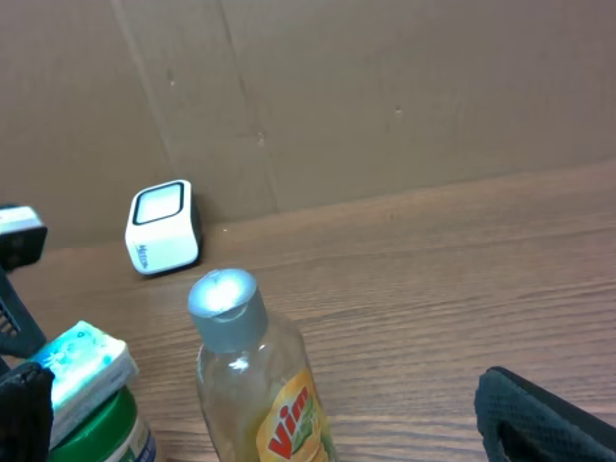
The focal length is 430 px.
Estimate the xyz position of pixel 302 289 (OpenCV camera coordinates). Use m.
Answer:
(-0.007, 0.062, 0.455)

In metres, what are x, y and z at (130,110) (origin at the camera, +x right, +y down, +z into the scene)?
(-0.262, -0.177, 0.607)

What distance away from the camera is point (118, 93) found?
59.6 centimetres

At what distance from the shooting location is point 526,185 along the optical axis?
1.793 feet

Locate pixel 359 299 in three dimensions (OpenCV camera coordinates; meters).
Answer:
(0.048, 0.067, 0.418)

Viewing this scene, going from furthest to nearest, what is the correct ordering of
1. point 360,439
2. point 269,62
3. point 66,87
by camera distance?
1. point 66,87
2. point 269,62
3. point 360,439

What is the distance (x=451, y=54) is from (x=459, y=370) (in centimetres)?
37.8

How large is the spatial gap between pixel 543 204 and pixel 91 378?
19.04 inches

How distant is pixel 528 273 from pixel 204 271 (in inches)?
14.17

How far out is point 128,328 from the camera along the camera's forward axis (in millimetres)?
459

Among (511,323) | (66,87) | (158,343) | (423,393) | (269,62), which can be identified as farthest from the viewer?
(66,87)

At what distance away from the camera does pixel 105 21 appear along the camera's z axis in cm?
55.0

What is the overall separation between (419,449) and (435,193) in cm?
37.8

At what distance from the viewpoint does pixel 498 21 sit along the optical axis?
0.500 m

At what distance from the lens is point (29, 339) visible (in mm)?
223

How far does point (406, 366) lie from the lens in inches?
13.13

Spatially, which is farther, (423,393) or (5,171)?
(5,171)

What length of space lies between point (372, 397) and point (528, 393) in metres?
0.251

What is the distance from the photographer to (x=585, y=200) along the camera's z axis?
0.488 meters

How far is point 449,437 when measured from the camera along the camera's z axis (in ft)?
0.902

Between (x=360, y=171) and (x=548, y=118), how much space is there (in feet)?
0.774

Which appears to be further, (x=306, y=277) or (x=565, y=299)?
(x=306, y=277)

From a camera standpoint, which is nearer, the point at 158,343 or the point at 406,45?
the point at 158,343
